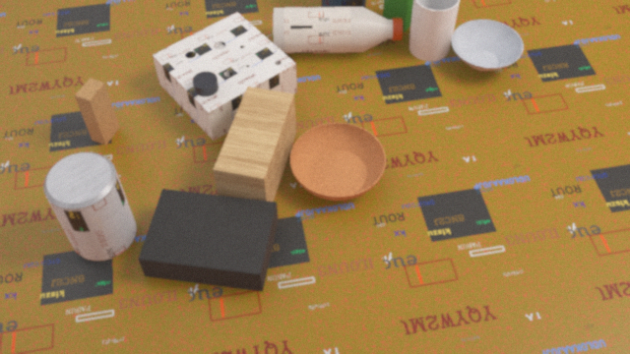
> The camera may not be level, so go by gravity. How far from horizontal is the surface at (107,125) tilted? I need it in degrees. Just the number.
90
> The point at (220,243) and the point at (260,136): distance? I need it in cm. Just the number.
13.4
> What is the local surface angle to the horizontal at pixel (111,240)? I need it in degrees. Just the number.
90
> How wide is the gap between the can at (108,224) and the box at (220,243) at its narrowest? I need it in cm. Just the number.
2.5
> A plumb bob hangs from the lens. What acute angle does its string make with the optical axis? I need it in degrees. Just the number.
37
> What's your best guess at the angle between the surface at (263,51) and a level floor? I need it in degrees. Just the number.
0
